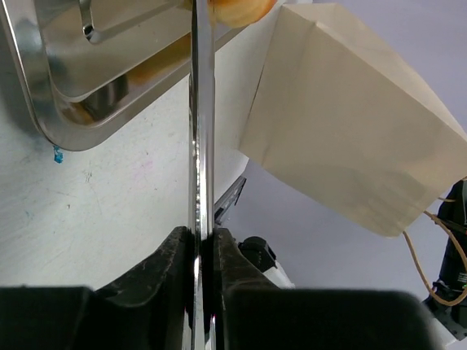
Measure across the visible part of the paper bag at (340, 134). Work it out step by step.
True size ≈ 23.3 cm
Edges: (295, 188), (403, 61)
Apparent size = √((403 - 295)² + (188 - 61)²) = 167 px
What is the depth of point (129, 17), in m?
0.15
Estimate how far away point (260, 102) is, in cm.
52.5
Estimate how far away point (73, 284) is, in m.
0.23
